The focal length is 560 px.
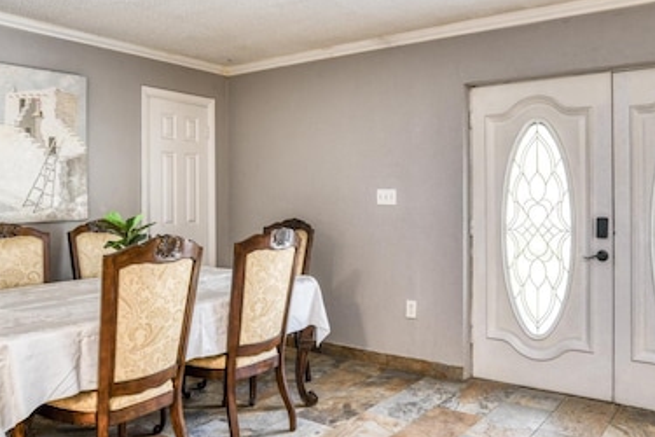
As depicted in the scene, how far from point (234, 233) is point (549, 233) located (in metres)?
2.69

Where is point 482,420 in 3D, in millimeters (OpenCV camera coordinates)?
(856, 1107, 3142)

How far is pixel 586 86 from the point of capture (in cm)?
330

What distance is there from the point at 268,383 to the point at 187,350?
1342mm

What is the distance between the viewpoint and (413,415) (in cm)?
323

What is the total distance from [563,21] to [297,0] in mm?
1587

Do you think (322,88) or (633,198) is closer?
(633,198)

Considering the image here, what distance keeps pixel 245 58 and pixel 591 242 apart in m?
2.96

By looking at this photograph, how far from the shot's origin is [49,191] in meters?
3.73

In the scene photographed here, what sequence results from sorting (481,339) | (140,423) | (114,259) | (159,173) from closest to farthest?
(114,259) < (140,423) < (481,339) < (159,173)

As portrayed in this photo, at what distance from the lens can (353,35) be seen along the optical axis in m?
3.94

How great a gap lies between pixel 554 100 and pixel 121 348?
109 inches

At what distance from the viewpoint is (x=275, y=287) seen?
9.34ft

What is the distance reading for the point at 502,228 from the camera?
3654 mm

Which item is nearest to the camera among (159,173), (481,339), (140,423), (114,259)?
(114,259)

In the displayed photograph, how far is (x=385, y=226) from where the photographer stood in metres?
4.13

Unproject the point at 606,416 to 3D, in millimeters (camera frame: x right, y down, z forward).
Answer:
(1549, 1095, 3153)

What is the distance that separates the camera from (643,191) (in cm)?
316

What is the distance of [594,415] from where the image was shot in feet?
10.4

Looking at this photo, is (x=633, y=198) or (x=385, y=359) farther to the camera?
(x=385, y=359)

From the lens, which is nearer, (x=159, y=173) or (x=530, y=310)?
(x=530, y=310)

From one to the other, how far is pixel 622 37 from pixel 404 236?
1.85 meters

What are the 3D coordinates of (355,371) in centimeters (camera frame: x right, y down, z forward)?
(20, 108, 406)
